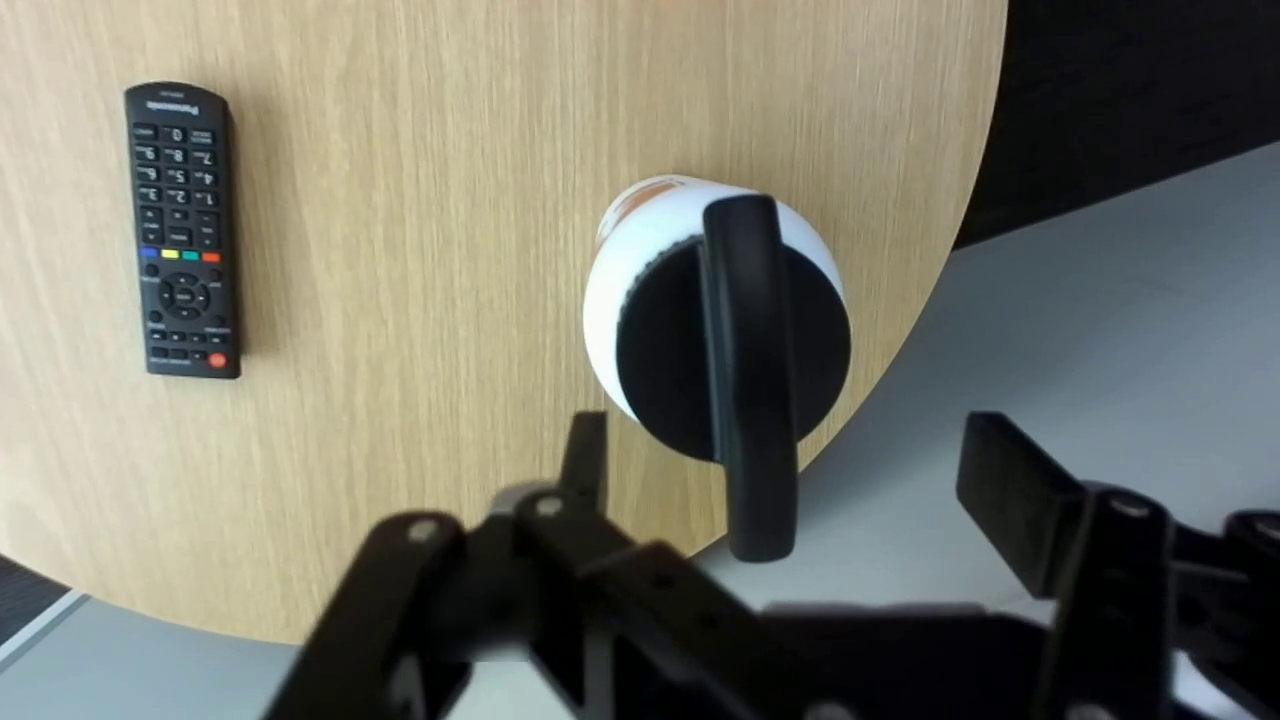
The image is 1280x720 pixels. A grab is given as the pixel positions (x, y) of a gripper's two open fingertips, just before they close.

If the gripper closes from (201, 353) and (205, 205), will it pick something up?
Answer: No

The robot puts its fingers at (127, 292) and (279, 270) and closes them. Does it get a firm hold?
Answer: Yes

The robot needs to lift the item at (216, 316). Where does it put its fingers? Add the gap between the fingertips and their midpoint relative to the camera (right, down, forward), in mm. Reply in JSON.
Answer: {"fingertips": [[120, 189], [274, 268]], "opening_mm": 89, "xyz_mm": [-250, -75, 412]}

